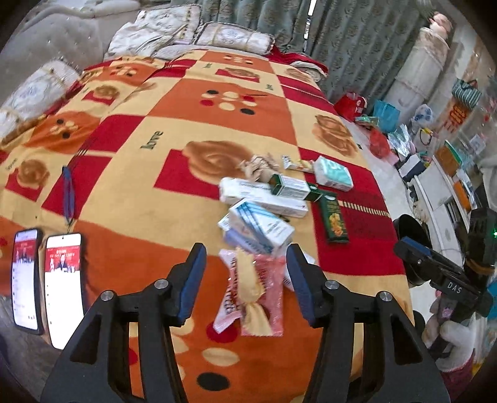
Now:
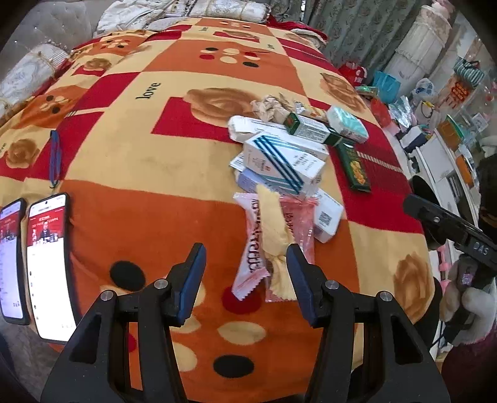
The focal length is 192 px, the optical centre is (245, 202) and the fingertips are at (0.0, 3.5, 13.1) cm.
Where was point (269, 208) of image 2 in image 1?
[244, 267]
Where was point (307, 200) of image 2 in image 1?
[278, 259]
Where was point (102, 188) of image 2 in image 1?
[111, 233]
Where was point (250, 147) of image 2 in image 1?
[233, 213]
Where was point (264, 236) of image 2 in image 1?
[239, 287]
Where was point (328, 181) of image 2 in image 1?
[306, 235]
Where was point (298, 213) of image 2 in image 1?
[270, 268]
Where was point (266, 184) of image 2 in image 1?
[246, 243]
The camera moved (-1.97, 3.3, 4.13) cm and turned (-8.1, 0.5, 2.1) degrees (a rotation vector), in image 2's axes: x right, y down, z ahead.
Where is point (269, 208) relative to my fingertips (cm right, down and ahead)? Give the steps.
Match in image 1: (244, 267)
Lens distortion: too large to triangulate
Depth by eye ~ 14.2 cm
Right of the camera = (x - centre x) * depth / focal length = (269 - 245) * 14.2 / 192 = 1.8 cm
Down from the camera = (y - centre y) * depth / focal length = (208 - 202) * 14.2 / 192 = 0.4 cm
Offset = (right, down, depth) - fingertips = (1.8, 0.4, 14.2) - (0.0, 3.5, 13.1) = (1.8, -3.1, 1.1) cm
If I closed now, would that point be between the fingertips? no
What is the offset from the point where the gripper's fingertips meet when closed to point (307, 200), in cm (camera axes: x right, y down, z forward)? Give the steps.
Match in image 1: (278, 259)
Lens distortion: small
Without the rotation = (278, 259) rotated by (8.1, -0.5, -2.1) degrees = (277, 229)
Disparity in x = 277 - 307 = -30 px
Pixels from centre = 277 - 245 = 32 px
Depth = (focal length * move right - pixels from centre * move ahead) / disparity = (192 * (-1.97) - 32 * 4.13) / (-30) = (-378.24 - 132.16) / (-30) = -510.4 / (-30) = 17.0 cm
Right of the camera ~ 5.7 cm
Down from the camera ~ -0.2 cm
Offset = (right, down, depth) - fingertips = (5.7, -0.2, 17.0) - (0.0, 3.5, 13.1) = (5.7, -3.7, 3.9) cm
If I closed now, would that point be between the fingertips? no
